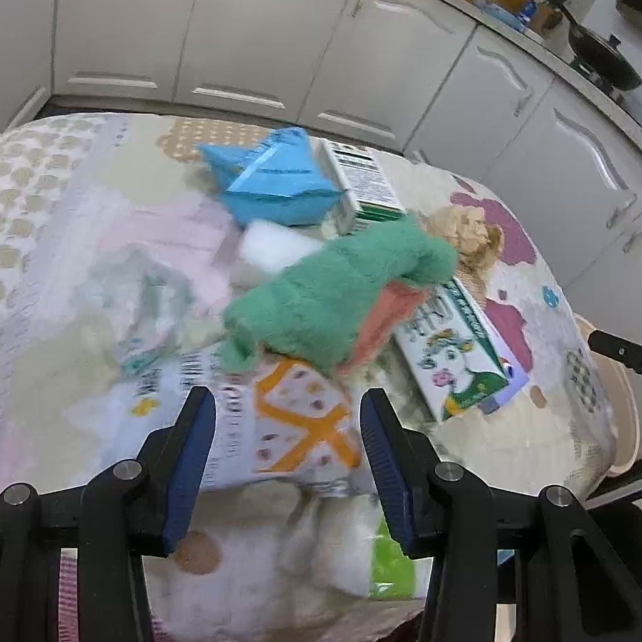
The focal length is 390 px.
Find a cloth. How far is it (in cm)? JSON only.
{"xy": [307, 314], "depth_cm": 18.1}
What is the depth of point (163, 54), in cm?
101.6
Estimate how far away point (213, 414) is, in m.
0.113
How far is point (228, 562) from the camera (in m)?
0.143
